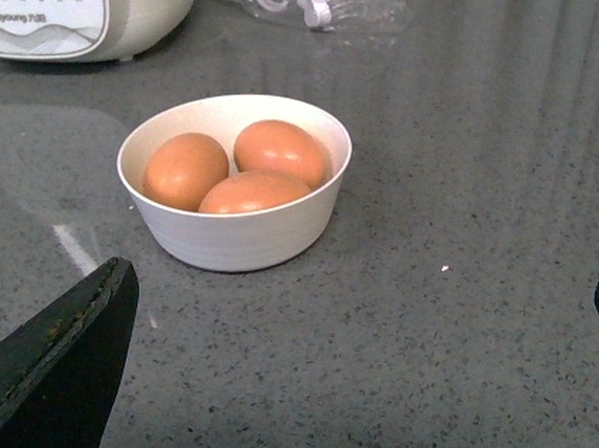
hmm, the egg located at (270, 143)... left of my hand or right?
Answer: Left.
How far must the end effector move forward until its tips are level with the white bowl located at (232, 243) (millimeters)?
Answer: 121 mm.
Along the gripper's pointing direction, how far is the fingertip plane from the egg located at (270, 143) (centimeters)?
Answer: 18.6 cm.
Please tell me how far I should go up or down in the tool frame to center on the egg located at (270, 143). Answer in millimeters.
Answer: Down by 79 mm.
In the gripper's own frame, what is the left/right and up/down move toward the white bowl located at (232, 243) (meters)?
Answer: Left by 0.044 m, then down by 0.094 m.
